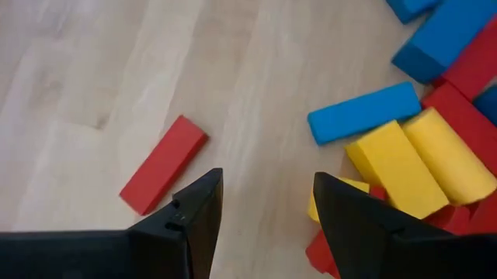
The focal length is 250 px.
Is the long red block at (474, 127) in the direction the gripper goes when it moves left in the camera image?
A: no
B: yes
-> A
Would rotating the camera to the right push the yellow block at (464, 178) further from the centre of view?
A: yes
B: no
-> B
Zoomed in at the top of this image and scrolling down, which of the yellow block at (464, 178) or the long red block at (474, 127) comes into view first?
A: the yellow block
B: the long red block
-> B
